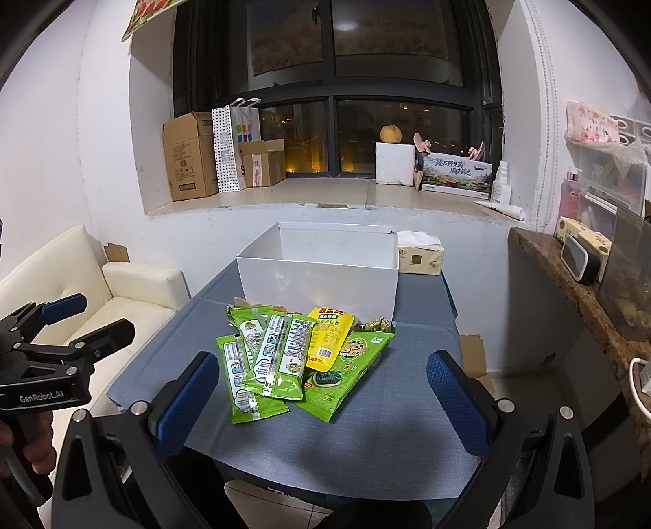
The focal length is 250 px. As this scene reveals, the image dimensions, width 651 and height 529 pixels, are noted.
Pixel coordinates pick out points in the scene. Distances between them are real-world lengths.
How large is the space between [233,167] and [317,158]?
434mm

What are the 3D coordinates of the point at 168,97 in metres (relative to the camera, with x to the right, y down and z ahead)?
(-0.732, -0.890, 0.789)

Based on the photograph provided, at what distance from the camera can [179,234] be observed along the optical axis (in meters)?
0.873

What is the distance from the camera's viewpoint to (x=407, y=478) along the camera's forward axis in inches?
8.28

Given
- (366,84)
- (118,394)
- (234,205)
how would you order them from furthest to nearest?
(366,84) > (234,205) > (118,394)

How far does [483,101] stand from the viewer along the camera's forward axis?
2.475ft

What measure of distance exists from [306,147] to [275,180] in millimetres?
267

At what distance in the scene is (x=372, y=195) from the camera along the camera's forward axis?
80.1cm

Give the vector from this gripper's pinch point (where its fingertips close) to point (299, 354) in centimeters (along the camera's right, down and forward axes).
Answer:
(-3.0, 6.3, 20.5)

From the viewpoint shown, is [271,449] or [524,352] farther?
[524,352]

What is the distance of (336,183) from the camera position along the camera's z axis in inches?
40.19

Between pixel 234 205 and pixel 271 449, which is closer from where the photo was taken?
pixel 271 449

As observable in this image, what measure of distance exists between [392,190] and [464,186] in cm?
31.2

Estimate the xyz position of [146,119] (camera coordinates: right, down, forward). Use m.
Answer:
(-0.761, -0.708, 0.718)

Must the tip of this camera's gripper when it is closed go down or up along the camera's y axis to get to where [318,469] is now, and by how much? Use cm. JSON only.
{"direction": "down", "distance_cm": 18.3}

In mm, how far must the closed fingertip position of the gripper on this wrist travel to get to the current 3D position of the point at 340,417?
221

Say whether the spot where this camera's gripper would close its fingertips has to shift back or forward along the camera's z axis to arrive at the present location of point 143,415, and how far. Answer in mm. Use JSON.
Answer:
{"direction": "back", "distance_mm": 70}

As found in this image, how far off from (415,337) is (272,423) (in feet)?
0.913

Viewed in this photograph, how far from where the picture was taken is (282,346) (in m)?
0.341

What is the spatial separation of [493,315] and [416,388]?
671 mm

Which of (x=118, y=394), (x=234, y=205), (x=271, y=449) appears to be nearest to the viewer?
(x=271, y=449)

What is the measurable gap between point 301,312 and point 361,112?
3.425 ft

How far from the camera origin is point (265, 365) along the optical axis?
1.026ft

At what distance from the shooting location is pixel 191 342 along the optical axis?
41.9cm

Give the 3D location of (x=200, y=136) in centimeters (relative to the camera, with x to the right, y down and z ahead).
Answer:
(-50.2, -60.6, 83.5)

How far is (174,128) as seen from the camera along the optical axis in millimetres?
811

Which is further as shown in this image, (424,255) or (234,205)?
(234,205)
